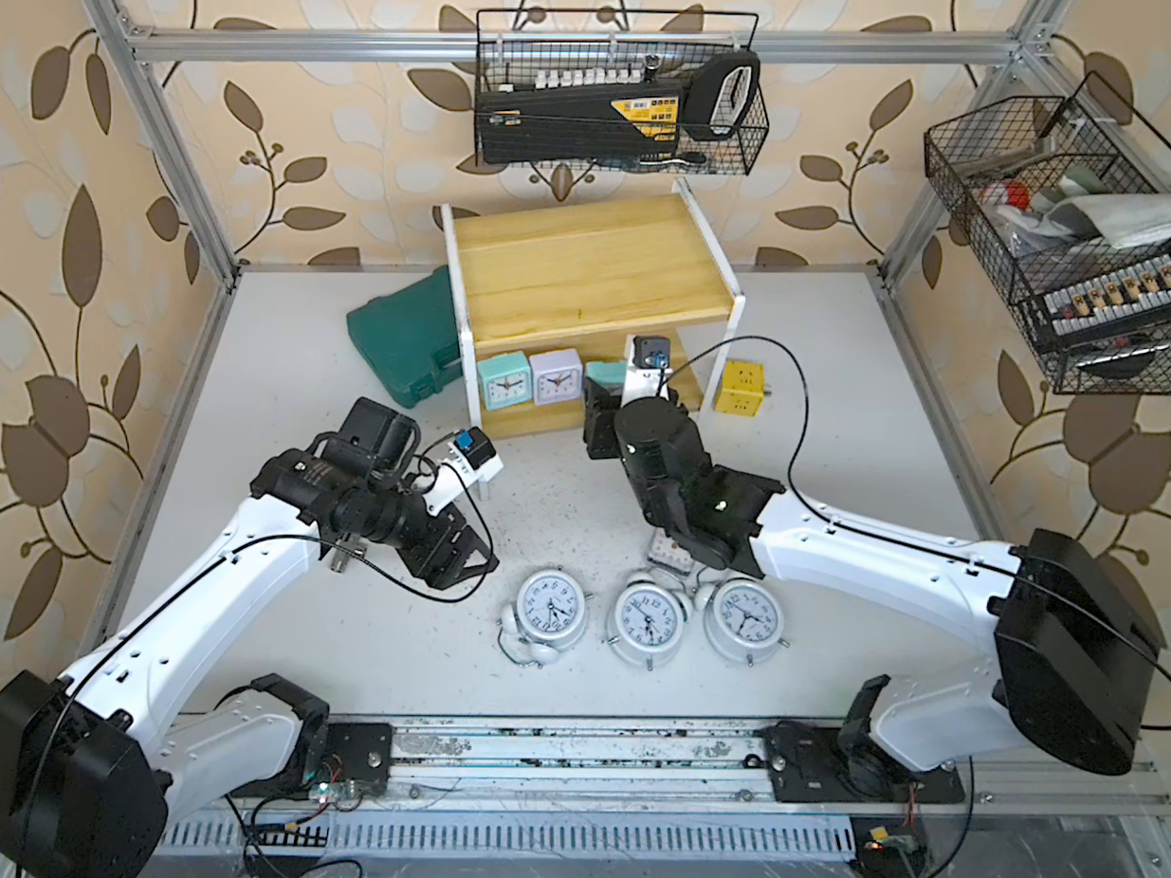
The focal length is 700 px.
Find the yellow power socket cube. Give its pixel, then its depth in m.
(742, 390), 1.002 m
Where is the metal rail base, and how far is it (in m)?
(634, 788), 0.744 m
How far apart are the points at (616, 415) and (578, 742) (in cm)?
40.0
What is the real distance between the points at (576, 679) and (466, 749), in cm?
14.5
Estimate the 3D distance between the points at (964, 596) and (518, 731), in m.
0.516
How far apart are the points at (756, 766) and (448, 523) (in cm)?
44.5
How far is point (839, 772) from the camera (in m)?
0.739
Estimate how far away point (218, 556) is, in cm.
49.8
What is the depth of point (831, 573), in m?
0.534
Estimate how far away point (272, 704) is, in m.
0.647
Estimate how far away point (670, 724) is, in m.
0.783
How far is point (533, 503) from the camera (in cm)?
95.3
